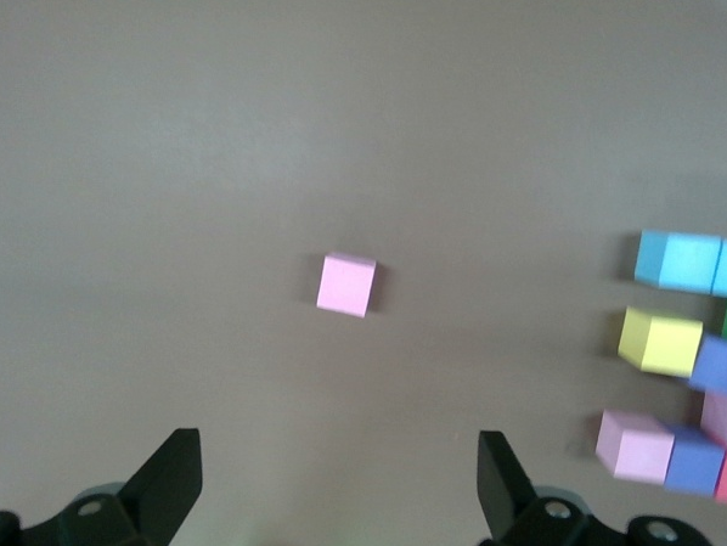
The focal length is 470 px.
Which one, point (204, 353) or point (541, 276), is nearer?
point (541, 276)

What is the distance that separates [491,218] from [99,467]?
67.3 cm

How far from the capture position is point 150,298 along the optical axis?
0.653m

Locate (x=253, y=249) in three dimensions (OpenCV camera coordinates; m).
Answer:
(-0.147, -0.031, 0.631)

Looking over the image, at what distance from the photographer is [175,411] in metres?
0.676

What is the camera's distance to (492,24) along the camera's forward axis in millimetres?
568

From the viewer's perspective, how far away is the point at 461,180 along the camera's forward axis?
1.963 ft

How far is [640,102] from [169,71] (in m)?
0.588

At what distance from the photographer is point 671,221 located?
0.587 metres

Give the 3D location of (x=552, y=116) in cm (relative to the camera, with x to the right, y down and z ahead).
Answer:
(23.3, -19.4, 57.9)

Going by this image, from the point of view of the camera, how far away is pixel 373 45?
58.2 cm

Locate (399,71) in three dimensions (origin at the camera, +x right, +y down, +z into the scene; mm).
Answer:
(45, -250, 584)

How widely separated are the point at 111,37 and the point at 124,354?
1.383 ft

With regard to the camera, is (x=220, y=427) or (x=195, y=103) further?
(x=220, y=427)

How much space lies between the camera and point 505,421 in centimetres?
64.3

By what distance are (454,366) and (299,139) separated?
0.363 meters

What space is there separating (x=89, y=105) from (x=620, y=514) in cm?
91.7

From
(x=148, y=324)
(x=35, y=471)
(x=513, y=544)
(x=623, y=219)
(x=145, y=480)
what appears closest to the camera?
(x=513, y=544)

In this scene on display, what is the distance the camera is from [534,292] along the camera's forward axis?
61.3 cm

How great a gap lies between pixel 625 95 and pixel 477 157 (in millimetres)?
191

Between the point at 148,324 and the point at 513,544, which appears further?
the point at 148,324

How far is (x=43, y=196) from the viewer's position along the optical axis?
642 millimetres

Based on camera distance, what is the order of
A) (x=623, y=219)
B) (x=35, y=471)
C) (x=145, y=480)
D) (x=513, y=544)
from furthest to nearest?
1. (x=35, y=471)
2. (x=623, y=219)
3. (x=145, y=480)
4. (x=513, y=544)
